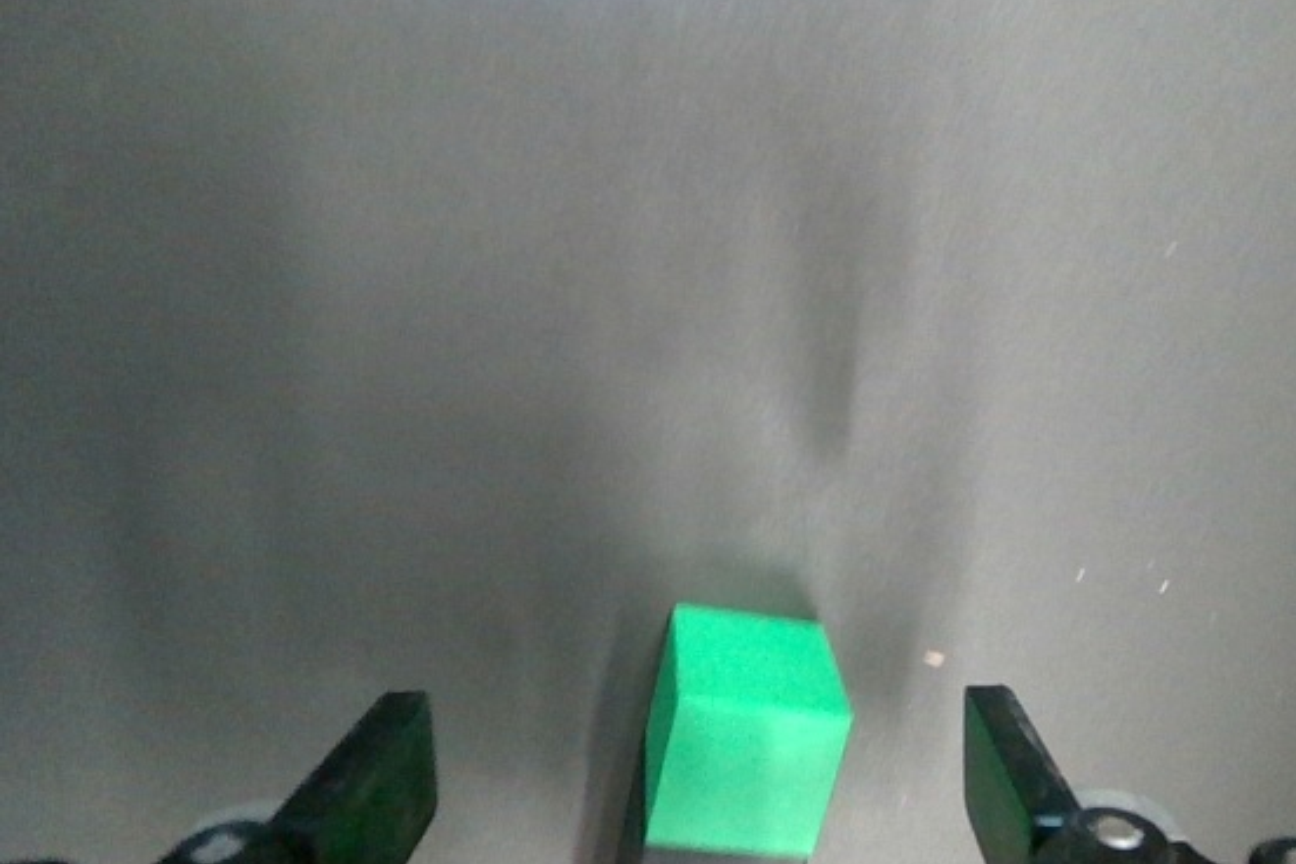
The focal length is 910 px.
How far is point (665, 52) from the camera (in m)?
0.168
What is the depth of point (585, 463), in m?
0.191
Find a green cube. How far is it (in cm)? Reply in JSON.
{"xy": [747, 724], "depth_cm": 16.9}
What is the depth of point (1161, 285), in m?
0.196
